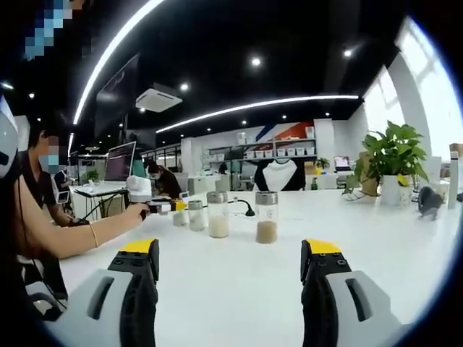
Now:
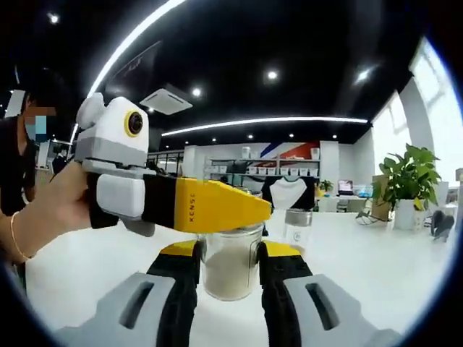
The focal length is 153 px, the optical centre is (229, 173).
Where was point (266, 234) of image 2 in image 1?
[252, 214]
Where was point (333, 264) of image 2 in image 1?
[306, 236]
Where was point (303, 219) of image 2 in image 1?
[270, 199]
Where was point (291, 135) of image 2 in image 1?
[284, 116]
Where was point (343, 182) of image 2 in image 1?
[340, 158]
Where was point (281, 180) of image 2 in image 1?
[273, 163]
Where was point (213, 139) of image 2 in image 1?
[208, 129]
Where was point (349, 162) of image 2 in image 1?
[344, 138]
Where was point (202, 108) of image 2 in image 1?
[192, 101]
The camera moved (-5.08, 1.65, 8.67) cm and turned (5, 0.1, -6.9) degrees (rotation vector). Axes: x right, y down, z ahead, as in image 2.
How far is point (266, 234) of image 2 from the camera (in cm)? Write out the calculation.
Same point in image 1: (252, 214)
Lens distortion: too large to triangulate
Depth by eye ≈ 45.0 cm
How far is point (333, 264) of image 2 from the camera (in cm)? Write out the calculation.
Same point in image 1: (306, 236)
Lens distortion: too large to triangulate
Depth by eye ≈ 23.2 cm
